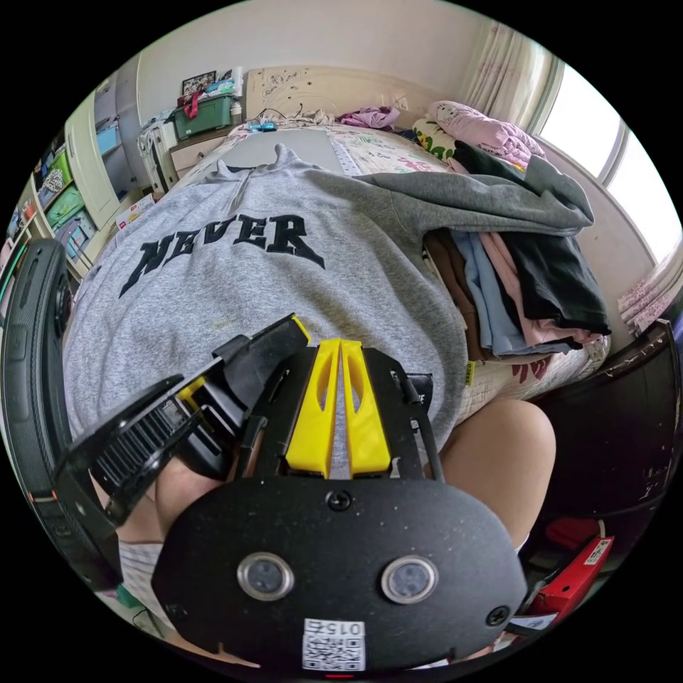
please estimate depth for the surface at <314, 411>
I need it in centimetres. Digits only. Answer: 7.6
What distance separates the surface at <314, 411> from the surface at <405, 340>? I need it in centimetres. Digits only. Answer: 18.8
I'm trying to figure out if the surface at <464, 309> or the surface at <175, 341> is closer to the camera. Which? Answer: surface at <175, 341>
